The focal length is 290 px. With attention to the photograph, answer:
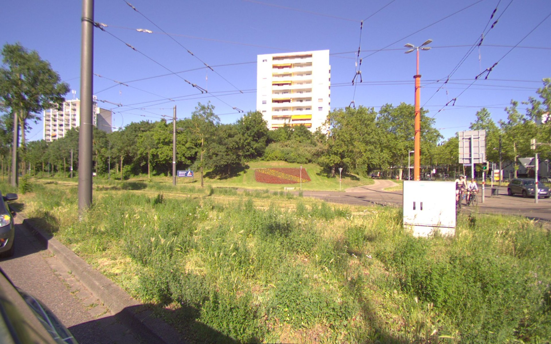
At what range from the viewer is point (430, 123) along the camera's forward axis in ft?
230

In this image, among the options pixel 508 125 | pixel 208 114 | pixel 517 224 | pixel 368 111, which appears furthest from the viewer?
pixel 368 111

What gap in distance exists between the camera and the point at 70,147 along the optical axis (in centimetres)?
5177

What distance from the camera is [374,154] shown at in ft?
222

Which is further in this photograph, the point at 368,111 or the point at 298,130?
the point at 368,111

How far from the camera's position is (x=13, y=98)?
57.8 ft

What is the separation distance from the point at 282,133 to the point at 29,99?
48015 mm

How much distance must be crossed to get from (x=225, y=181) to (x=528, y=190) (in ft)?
122

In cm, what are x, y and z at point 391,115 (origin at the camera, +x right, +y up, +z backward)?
(3000, 1342, -7171)

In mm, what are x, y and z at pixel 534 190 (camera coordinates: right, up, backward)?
(22309, -1626, -24230)

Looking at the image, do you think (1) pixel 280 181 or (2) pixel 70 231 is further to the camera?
(1) pixel 280 181

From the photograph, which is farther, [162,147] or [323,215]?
[162,147]

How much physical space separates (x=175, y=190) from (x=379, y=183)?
4441 centimetres

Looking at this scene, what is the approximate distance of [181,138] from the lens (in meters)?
55.8

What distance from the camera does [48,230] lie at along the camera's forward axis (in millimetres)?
6860

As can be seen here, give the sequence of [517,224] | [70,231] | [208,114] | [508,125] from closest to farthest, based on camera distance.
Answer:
1. [70,231]
2. [517,224]
3. [208,114]
4. [508,125]

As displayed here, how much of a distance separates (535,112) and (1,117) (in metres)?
58.3

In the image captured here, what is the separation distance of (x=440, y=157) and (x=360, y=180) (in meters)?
39.3

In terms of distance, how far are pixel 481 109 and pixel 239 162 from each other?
46.8 metres

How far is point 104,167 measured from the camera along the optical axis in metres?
74.1

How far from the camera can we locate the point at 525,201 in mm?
21100

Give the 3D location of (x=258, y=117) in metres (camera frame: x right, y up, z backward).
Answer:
(-2.29, 9.82, -53.53)

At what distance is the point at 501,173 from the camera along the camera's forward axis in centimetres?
4843
